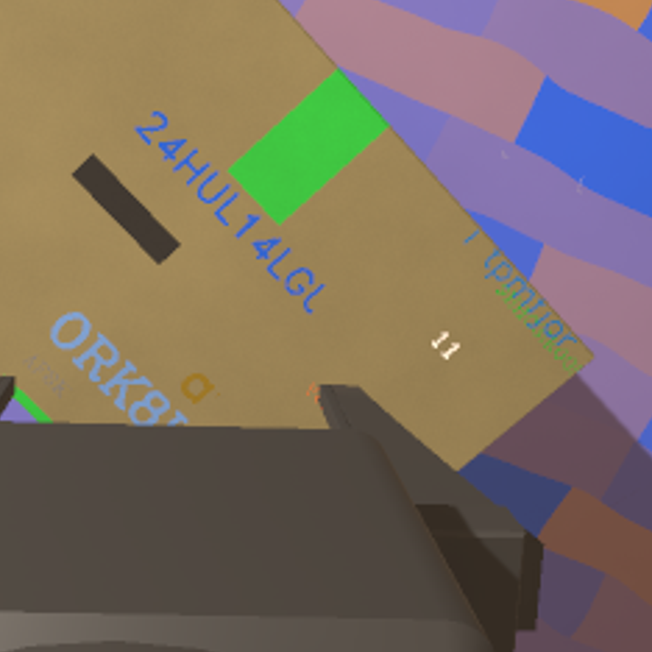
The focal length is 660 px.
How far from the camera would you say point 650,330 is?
0.304 meters

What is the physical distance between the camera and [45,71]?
14.2 cm

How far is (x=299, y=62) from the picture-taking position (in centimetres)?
15.4

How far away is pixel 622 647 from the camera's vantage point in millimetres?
359

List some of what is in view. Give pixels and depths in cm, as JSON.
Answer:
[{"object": "box", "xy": [107, 132], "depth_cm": 15.1}]

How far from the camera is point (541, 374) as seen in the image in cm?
19.8

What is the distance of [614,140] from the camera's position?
271mm

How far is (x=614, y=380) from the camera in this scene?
0.310 meters

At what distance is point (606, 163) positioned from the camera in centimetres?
27.4
